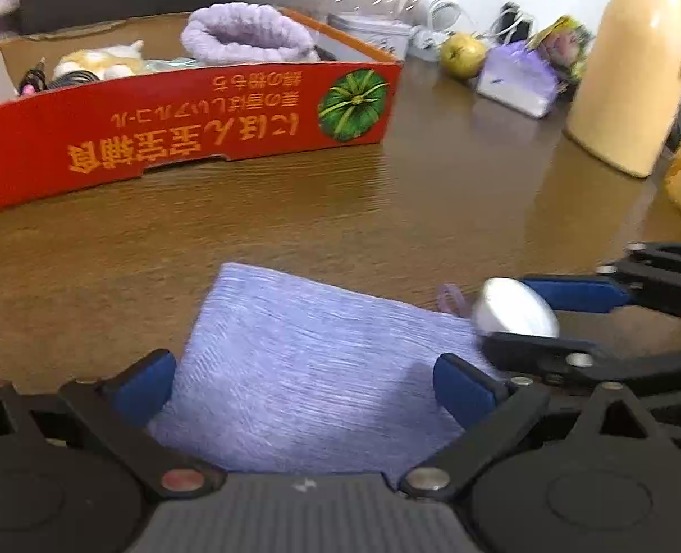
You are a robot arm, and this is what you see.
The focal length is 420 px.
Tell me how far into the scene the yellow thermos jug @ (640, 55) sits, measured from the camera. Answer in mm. Looks like 345 millimetres.
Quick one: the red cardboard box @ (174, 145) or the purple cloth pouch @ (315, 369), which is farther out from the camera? The red cardboard box is more distant.
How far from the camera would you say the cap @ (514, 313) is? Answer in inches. About 7.2 inches.
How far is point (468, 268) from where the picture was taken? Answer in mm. Roughly 237 millimetres.
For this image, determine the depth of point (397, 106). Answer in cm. It's roughly 41.3 centimetres from the lens.
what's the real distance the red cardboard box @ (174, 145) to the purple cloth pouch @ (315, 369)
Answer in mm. Estimated: 170 millimetres.
